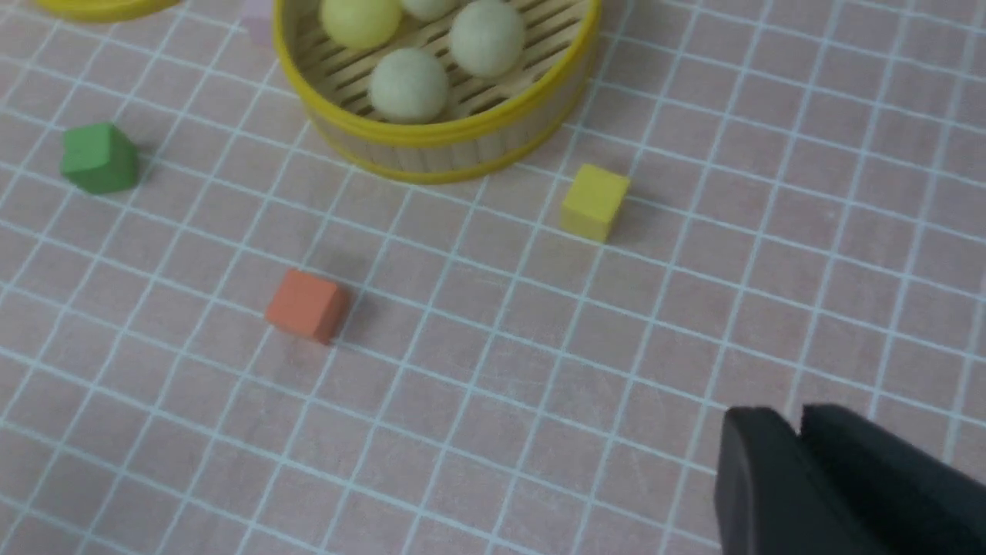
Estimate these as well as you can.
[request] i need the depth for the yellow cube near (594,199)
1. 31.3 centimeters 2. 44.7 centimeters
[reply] 2. 44.7 centimeters
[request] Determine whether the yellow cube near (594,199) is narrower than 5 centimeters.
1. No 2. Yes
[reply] 2. Yes
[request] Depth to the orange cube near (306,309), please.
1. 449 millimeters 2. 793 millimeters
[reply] 1. 449 millimeters
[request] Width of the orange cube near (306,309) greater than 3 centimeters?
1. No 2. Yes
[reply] 2. Yes
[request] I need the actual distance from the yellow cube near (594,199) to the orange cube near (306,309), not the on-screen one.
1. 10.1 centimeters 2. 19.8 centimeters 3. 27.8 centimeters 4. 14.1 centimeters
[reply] 2. 19.8 centimeters
